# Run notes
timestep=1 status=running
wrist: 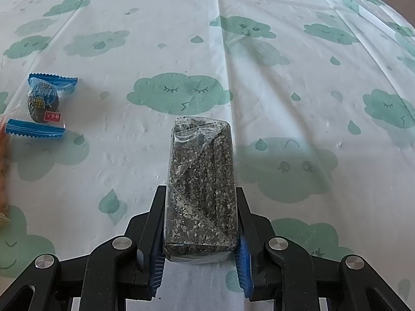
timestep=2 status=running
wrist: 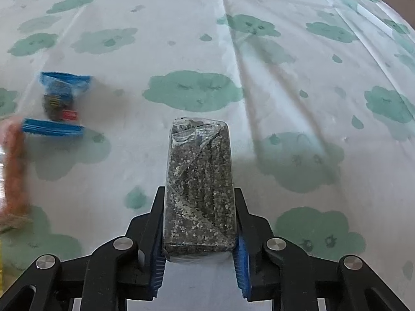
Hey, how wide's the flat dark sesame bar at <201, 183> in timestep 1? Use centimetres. 2.6
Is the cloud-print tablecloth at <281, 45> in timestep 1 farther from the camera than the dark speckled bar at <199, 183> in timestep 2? yes
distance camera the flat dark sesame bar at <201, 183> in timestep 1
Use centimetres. 9.6
